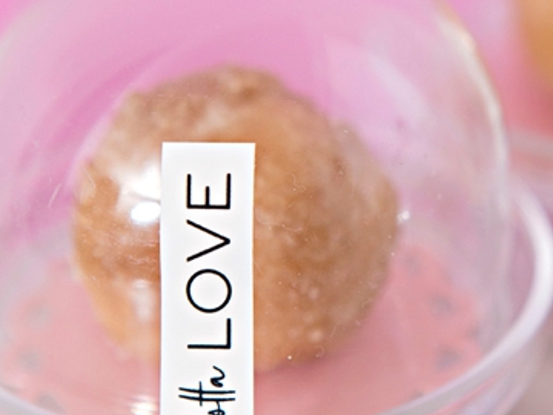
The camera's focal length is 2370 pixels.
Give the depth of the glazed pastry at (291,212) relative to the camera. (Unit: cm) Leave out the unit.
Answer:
27.8
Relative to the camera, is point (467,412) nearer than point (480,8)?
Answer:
Yes.
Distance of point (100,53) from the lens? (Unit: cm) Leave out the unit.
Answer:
29.3
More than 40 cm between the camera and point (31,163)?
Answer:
No.
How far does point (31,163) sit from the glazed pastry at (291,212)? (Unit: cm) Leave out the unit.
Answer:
3.7
